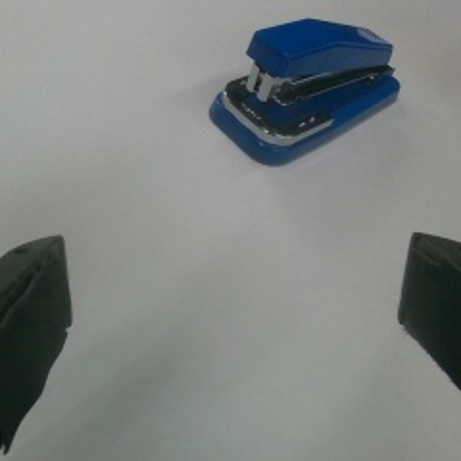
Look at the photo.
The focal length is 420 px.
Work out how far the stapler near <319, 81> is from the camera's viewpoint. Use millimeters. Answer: 232
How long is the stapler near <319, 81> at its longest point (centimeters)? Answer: 10.9
